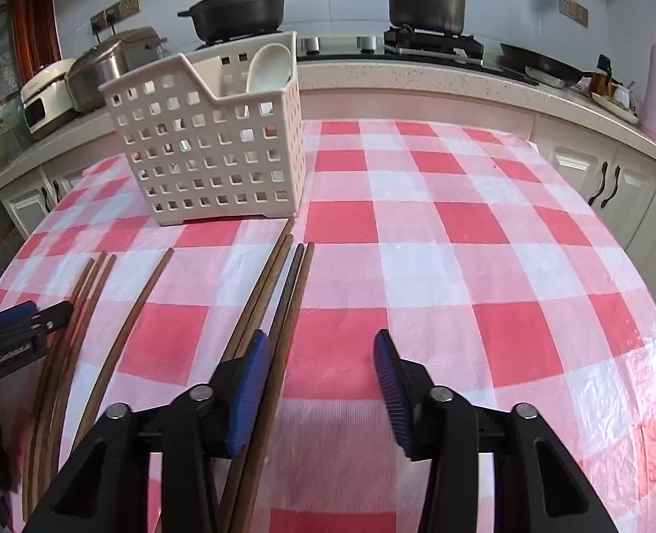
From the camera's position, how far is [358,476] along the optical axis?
0.107m

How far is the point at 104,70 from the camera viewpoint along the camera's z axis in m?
0.467

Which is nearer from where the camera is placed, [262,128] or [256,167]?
[262,128]

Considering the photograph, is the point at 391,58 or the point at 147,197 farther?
the point at 391,58

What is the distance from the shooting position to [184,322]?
0.171 m

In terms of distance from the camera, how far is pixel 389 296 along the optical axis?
0.180 metres

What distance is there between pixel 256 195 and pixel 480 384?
0.674 ft

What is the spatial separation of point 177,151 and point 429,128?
1.176 ft

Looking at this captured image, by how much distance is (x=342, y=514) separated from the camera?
9.4 cm

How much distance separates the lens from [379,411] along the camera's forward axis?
0.130 metres

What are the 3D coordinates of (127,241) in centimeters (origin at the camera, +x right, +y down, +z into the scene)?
(-19.6, -2.5, 23.8)

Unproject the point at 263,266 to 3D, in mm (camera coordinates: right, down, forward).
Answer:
(-45, 0, 202)

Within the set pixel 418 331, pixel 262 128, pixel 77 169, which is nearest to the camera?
pixel 418 331

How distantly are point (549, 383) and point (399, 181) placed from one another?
8.79 inches

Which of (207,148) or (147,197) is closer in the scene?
(207,148)

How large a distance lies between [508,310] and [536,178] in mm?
236

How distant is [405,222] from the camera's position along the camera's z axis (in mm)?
230

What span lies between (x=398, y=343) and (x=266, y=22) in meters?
0.702

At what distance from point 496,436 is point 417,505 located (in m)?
0.066

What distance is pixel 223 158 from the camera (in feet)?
0.652

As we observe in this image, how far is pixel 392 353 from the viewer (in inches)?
4.23

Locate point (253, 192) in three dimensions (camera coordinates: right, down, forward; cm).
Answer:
(-5.8, -5.9, 22.1)

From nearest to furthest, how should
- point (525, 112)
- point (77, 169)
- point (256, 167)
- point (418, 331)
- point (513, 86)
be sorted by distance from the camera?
point (418, 331), point (256, 167), point (513, 86), point (525, 112), point (77, 169)
